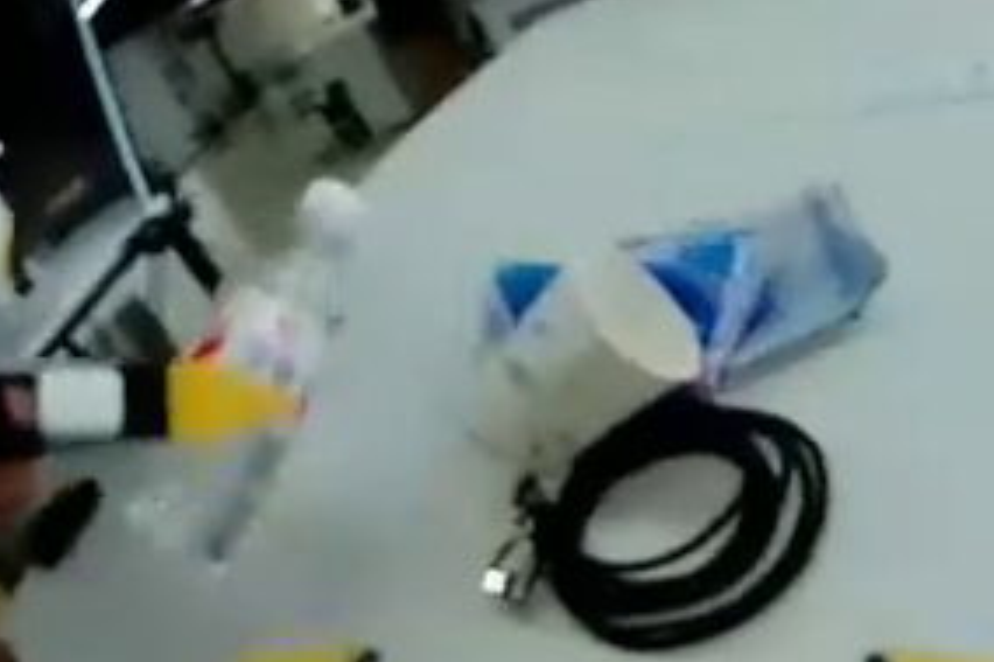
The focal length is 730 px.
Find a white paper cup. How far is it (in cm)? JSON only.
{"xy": [610, 338], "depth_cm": 25.8}
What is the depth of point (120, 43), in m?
4.434
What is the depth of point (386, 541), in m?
0.339
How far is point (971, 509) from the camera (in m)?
0.225
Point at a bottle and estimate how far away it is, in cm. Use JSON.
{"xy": [274, 327], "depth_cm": 27.4}
